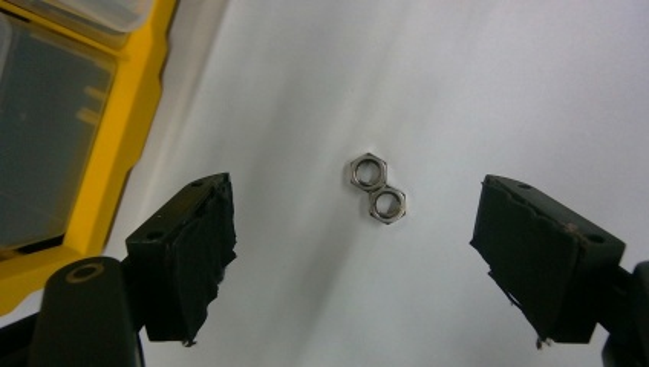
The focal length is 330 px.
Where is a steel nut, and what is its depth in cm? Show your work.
Pixel: (371, 185)
Endpoints: (368, 153), (368, 191)
Apparent span = 191 − 153 = 38 px
Real span ≈ 2.2 cm
Distance = focal length × real span ÷ apparent span = 330 × 2.2 ÷ 38 = 19.1 cm
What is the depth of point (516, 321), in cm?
19.7
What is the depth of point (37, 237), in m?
0.19
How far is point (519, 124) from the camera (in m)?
0.19
